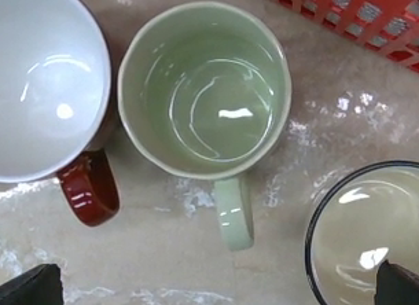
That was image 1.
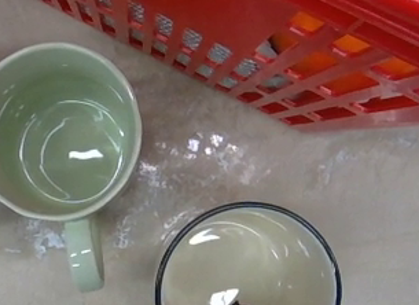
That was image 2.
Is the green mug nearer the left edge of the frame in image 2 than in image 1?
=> Yes.
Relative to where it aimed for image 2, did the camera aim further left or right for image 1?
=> Left.
